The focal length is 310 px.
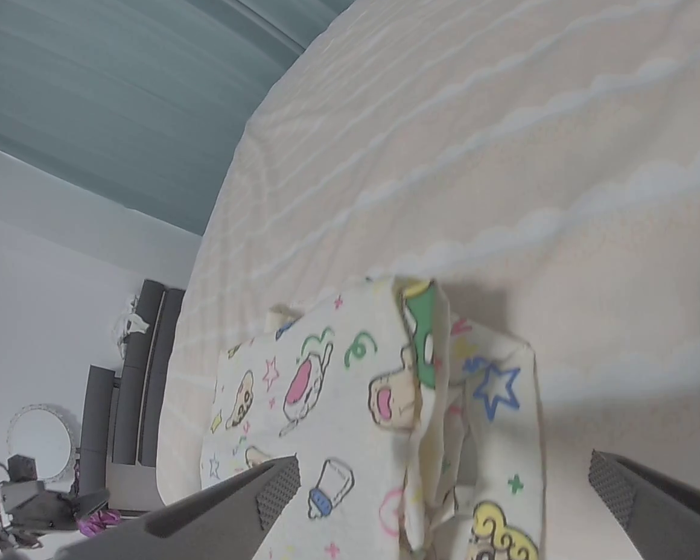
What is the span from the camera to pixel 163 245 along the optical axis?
223.1 cm

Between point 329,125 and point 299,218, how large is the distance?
0.15 meters

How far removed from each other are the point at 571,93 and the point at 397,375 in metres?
0.18

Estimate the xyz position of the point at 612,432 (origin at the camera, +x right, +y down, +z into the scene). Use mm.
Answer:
(91, 55, 77)

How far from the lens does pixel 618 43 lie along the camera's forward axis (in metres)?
0.12

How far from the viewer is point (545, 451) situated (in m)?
0.10

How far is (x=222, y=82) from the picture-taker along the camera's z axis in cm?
136.6

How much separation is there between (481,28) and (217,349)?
1.721ft

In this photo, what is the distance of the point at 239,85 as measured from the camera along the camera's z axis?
4.523 feet

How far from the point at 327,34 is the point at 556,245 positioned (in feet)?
3.67

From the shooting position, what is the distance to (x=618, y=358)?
0.08 metres

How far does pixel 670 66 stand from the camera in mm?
89

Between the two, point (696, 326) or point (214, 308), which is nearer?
point (696, 326)

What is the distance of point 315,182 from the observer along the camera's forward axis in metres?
0.38

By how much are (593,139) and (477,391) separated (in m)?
0.14

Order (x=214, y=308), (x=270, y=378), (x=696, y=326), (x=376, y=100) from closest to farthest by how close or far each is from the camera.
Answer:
1. (x=696, y=326)
2. (x=270, y=378)
3. (x=376, y=100)
4. (x=214, y=308)

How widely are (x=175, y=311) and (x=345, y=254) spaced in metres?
2.27

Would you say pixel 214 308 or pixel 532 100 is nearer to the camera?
pixel 532 100

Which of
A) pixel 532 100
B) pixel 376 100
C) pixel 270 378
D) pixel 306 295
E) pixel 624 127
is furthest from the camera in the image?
pixel 376 100

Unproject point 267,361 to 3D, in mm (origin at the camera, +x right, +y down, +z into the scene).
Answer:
(-59, 55, 218)

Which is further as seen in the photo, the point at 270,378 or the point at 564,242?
the point at 270,378

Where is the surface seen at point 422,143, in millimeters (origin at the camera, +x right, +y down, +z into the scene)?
(52, -107, 232)

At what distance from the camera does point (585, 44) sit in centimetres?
13.8
